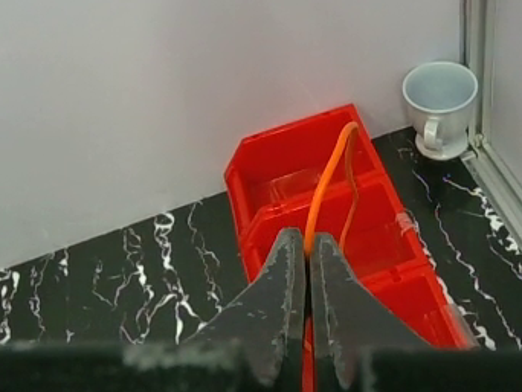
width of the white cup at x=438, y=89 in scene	0.072 m
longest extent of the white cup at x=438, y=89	0.119 m
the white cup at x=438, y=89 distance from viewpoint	0.718 m
